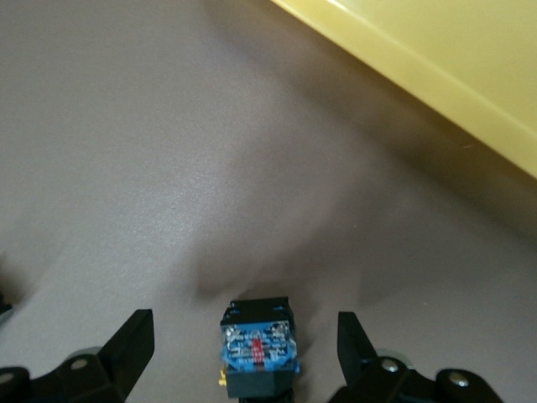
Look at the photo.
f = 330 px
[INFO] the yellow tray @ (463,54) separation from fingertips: 16.8 cm
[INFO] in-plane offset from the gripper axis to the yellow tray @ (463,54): right by 10.5 cm and up by 13.2 cm
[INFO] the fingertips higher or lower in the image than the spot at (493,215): lower
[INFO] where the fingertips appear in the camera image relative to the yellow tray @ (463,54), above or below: below
